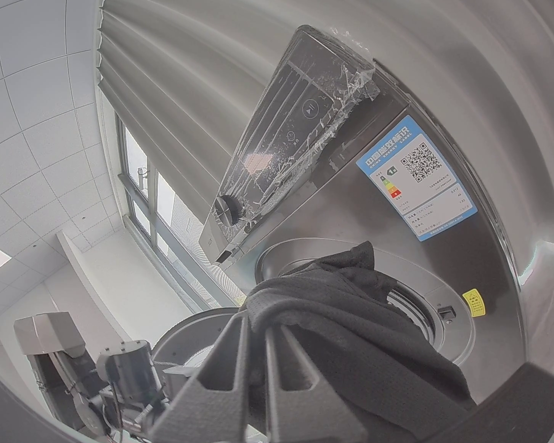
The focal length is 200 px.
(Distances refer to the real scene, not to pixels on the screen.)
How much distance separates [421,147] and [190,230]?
2435mm

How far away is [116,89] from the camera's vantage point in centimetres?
103.8

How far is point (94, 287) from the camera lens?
2.205 m

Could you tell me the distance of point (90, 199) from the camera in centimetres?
222.2

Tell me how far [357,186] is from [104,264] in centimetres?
429.1

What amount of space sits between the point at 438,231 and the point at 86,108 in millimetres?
2714

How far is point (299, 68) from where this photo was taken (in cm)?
15.7

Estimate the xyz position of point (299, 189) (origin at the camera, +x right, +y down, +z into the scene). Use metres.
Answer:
(0.028, -0.039, 0.239)

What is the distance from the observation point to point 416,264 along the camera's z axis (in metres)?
0.206

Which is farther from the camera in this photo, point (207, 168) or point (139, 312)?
point (139, 312)

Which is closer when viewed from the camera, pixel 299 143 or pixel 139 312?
pixel 299 143

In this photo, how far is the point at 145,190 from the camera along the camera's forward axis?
88.66 inches

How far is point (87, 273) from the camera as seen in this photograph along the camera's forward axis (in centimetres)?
229.1

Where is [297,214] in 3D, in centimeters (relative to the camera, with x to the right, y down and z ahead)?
(2.8, -0.9, 26.7)

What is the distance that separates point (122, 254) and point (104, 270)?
461 mm

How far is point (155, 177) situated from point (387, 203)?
238.2cm

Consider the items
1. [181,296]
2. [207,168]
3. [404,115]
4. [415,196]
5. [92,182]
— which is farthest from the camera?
[181,296]

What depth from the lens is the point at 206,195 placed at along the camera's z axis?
108.1 cm

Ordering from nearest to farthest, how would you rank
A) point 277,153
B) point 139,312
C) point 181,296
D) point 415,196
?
point 415,196
point 277,153
point 139,312
point 181,296

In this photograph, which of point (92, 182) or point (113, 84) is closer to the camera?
point (113, 84)

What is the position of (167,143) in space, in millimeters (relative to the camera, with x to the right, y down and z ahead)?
(-661, -475, 1043)

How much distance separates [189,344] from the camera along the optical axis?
0.408 meters

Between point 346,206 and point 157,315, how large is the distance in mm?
3931
